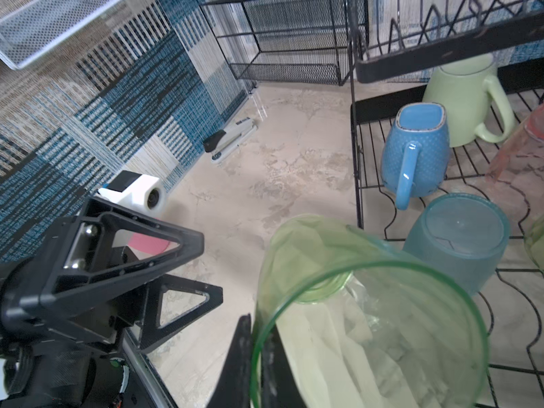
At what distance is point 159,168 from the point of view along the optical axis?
2.139ft

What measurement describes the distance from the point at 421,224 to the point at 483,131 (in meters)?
0.239

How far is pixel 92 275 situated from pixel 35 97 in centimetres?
52.4

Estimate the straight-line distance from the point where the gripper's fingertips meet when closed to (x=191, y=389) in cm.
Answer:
33.8

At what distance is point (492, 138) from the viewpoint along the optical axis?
1.157ft

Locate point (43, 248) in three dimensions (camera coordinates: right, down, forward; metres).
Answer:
(-0.149, 0.027, 0.138)

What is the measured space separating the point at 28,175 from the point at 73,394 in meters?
0.414

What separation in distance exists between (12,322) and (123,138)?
51.8 centimetres

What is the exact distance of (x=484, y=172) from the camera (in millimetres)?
354

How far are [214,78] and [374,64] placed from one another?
0.637 metres

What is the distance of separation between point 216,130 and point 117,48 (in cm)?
33.6

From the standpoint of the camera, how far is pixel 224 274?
1.384 feet

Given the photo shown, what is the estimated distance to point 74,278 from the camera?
118mm

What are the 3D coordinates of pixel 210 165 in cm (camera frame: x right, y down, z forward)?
(-17.2, -9.9, 61.6)

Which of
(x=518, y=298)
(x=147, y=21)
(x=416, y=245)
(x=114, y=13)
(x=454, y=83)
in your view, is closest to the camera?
(x=416, y=245)

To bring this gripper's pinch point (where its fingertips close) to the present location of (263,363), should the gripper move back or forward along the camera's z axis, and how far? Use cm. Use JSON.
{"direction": "back", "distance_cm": 2.5}

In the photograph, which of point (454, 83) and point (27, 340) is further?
point (454, 83)

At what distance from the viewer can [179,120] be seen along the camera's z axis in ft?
2.151

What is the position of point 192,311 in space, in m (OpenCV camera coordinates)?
(-0.074, 0.092, 0.206)

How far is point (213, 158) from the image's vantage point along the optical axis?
24.03 inches

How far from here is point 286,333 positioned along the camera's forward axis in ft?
0.421

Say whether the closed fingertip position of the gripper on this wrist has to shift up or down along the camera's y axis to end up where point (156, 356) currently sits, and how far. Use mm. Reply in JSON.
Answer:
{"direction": "down", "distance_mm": 192}

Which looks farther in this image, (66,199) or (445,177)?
(66,199)

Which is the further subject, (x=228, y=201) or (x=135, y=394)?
(x=228, y=201)

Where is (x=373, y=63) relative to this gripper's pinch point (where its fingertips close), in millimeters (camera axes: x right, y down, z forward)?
(87, -155, 94)

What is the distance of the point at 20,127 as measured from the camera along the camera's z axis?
16.08 inches

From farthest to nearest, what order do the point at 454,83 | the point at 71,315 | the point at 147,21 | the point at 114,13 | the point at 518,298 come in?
the point at 147,21
the point at 114,13
the point at 454,83
the point at 518,298
the point at 71,315
